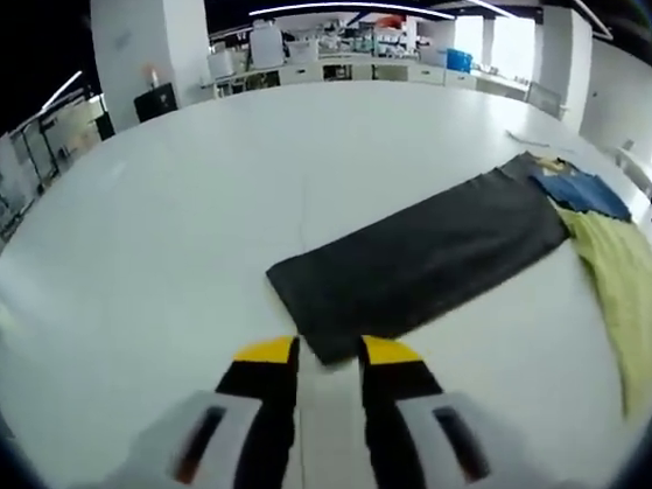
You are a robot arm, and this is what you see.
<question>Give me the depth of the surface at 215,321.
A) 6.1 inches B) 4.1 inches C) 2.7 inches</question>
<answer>A</answer>
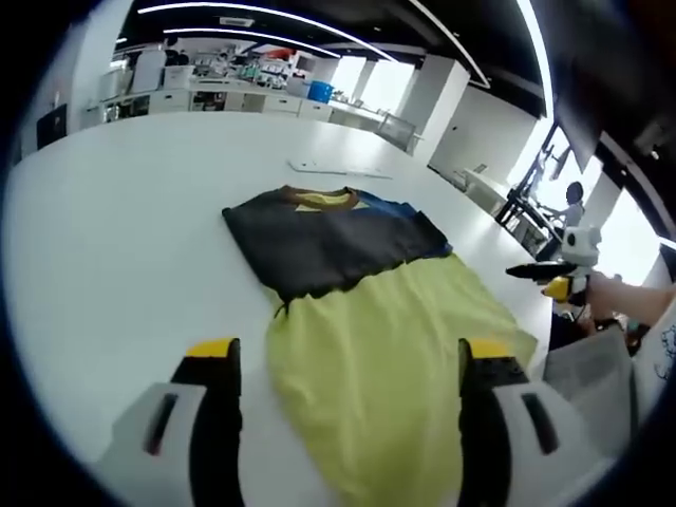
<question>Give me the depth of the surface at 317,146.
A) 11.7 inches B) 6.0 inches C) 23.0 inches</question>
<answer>C</answer>
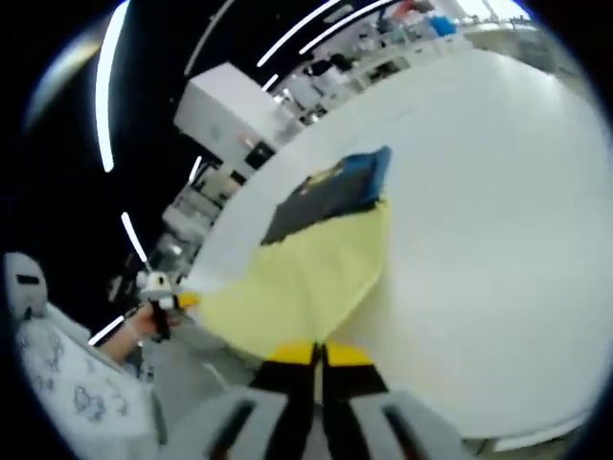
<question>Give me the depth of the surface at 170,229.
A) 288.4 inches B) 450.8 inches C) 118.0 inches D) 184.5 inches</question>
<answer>D</answer>
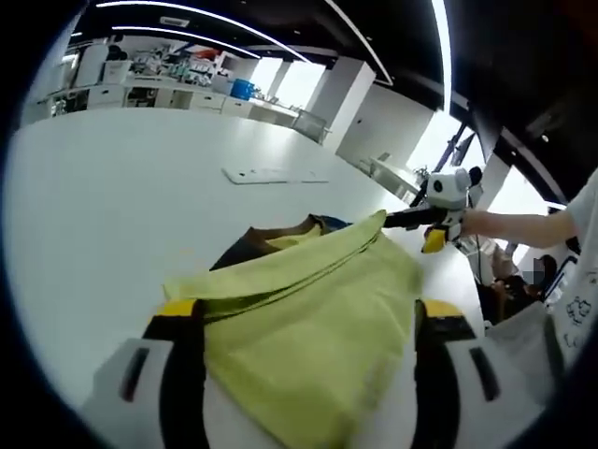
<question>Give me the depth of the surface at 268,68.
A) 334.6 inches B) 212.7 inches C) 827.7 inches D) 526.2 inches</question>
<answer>B</answer>
